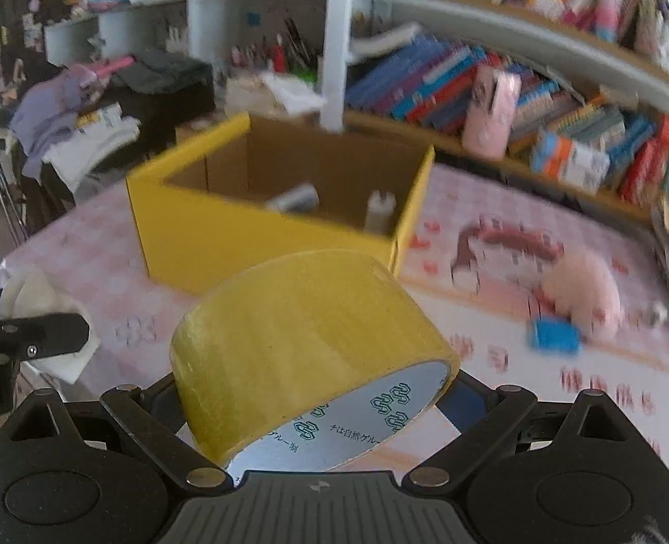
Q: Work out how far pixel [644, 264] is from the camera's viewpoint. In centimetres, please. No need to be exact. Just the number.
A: 51
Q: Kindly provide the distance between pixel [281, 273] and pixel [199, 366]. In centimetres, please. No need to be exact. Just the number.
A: 3
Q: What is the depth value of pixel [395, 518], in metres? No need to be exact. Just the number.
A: 0.05
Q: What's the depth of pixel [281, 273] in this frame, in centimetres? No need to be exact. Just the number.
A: 9
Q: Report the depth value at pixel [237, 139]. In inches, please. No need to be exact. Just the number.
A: 18
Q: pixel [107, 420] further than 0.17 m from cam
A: No.
